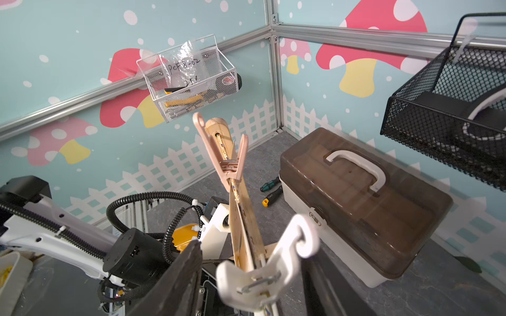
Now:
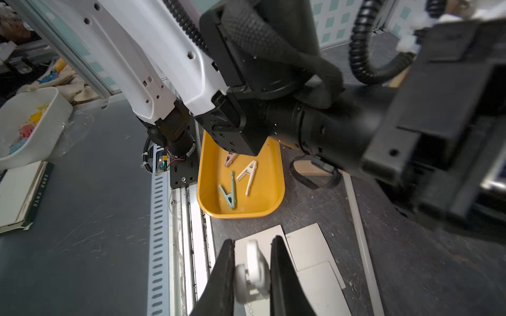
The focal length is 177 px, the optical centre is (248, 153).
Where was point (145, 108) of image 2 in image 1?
[95, 274]
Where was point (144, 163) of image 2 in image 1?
[101, 304]
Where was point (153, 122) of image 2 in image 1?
[103, 280]
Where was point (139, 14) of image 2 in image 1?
[78, 262]
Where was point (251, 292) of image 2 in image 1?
moved
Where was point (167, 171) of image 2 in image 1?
[122, 306]
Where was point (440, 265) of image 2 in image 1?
out of view
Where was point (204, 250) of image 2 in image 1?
out of view
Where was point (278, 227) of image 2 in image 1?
out of view
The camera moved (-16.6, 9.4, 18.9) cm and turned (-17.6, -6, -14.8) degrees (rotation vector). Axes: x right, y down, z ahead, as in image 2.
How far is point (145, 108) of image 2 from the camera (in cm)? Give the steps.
In image 1: (95, 274)
Lens distortion: small, but non-square pixels can throw off triangulation
Depth: about 27.9 cm
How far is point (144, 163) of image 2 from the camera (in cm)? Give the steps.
In image 1: (101, 304)
Lens distortion: small, but non-square pixels can throw off triangulation
Depth: about 44.8 cm
